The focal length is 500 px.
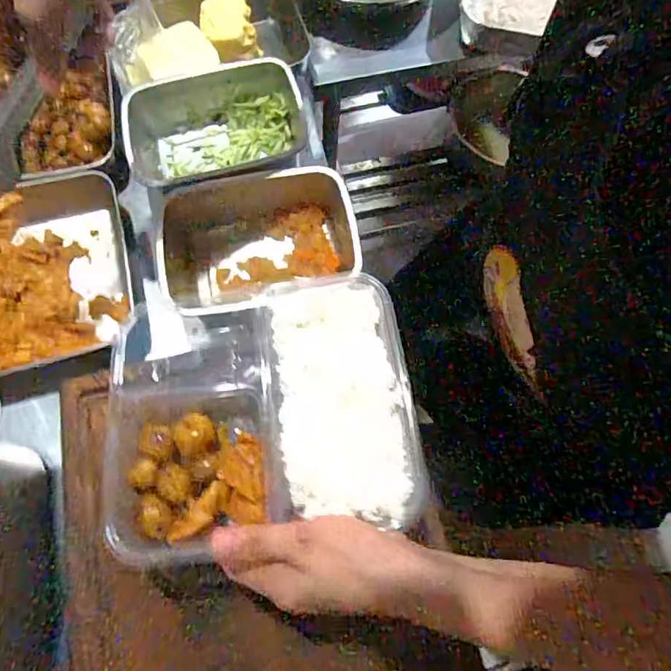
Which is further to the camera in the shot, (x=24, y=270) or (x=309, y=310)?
(x=24, y=270)

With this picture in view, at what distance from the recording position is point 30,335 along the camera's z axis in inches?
19.14

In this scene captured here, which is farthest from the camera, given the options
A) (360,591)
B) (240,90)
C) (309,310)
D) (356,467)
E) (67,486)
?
(240,90)

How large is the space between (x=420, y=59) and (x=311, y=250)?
1.019ft

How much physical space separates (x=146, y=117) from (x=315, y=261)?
26.0 cm

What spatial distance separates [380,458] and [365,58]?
504mm

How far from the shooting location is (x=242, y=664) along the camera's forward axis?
0.439 metres

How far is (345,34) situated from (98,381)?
0.499 meters

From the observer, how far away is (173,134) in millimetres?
568

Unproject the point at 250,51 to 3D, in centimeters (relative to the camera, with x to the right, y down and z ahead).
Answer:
(-10.6, -35.0, 56.9)

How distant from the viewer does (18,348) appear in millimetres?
475

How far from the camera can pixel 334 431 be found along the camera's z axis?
366 millimetres

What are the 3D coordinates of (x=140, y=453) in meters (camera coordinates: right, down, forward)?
(-0.141, 0.081, 0.372)

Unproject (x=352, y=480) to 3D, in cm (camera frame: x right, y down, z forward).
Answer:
(1.0, 9.3, 35.6)

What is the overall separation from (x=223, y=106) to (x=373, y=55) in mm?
214

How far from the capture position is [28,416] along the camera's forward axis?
479 mm

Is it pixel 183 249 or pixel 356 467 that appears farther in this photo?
pixel 183 249

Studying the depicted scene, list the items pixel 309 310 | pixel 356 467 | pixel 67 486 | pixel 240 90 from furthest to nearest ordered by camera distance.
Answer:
pixel 240 90 → pixel 67 486 → pixel 309 310 → pixel 356 467

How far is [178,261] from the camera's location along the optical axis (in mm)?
520

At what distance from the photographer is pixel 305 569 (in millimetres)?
310

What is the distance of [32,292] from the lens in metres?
0.505

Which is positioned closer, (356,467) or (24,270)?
(356,467)

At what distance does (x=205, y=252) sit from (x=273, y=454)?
250 mm
